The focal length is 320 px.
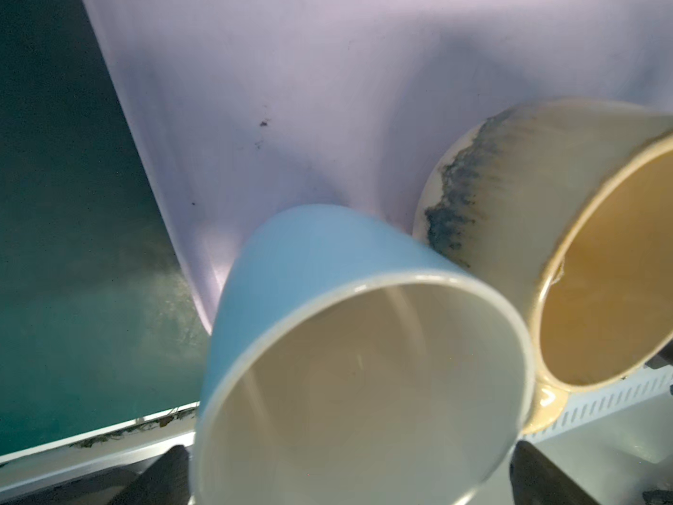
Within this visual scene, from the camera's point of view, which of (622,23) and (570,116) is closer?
(570,116)

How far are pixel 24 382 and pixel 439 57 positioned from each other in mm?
233

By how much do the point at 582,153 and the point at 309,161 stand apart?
0.331 ft

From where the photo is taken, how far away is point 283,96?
0.136 meters

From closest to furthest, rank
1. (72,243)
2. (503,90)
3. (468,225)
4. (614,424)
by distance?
(468,225) → (72,243) → (503,90) → (614,424)

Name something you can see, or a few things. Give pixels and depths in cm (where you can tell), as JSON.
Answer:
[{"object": "tray", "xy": [344, 57], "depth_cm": 13.7}, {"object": "blue mug", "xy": [314, 260]}]

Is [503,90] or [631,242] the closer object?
[631,242]

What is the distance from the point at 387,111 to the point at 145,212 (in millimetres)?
112

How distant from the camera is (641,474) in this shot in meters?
0.370

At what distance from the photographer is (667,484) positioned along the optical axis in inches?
15.88

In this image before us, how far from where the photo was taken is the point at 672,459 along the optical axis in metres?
0.376

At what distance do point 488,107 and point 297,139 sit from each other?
9.7 cm

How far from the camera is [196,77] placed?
0.126 meters

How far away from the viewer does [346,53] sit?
5.37 inches

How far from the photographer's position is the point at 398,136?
0.154 meters

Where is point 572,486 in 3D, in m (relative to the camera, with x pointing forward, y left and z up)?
(0.067, -0.054, -0.049)

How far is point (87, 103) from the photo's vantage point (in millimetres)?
122

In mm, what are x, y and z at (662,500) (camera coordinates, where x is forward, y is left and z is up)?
(388, -437, -307)
